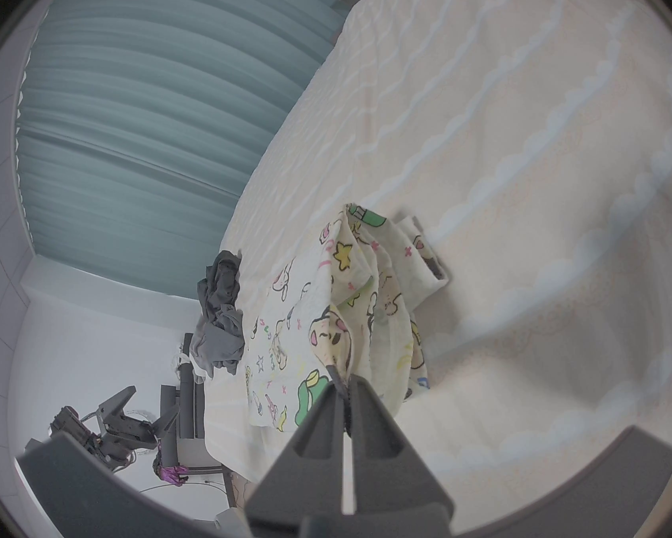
The photo places the spot at x=305, y=232 at a depth of 32 cm.
From where the picture was taken, the spot at x=297, y=86 is about 108 cm away.
The distance separating the spot at x=256, y=247 and the spot at x=305, y=232 is roughly 29 cm.
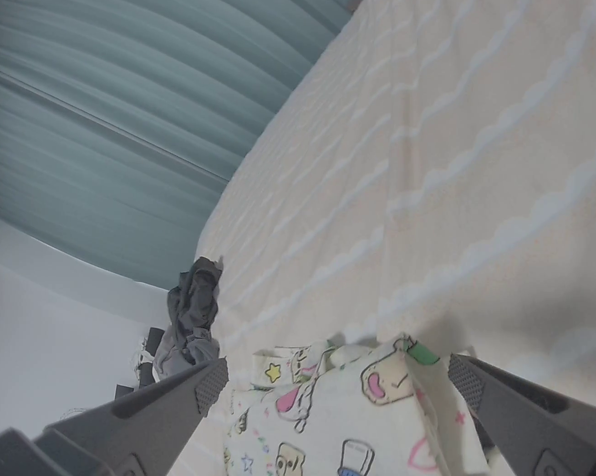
The photo places the spot at x=226, y=174 at a depth of 163 cm.
From where the picture was taken, the spot at x=400, y=118 is about 24 cm away.
The distance separating the spot at x=289, y=438 and the spot at x=220, y=109 is roughly 157 cm.
